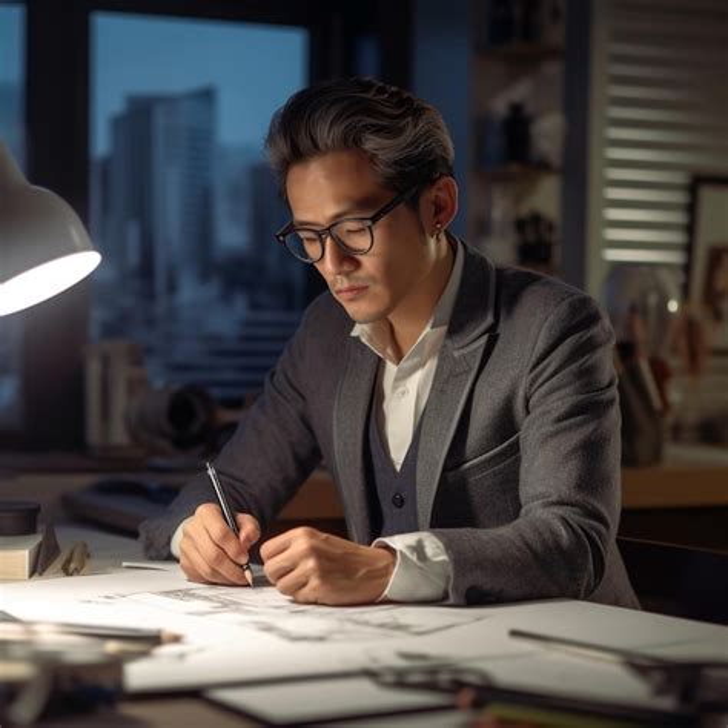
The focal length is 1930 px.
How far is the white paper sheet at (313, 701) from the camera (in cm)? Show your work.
Edges: (206, 694), (452, 704)
True span parallel to the image plane ≈ 17.0 cm
Span in pixels = sqrt((452 - 206)^2 + (704 - 694)^2) = 246 px
Distance from the camera = focal length * true span / span in pixels = 1930 * 17.0 / 246 = 133.4 cm
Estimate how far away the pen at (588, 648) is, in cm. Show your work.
Edges: (508, 632), (664, 663)
True span parallel to the image plane ≈ 12.2 cm
Span in pixels = sqrt((664 - 508)^2 + (663 - 632)^2) = 159 px
Distance from the camera = focal length * true span / span in pixels = 1930 * 12.2 / 159 = 148.1 cm
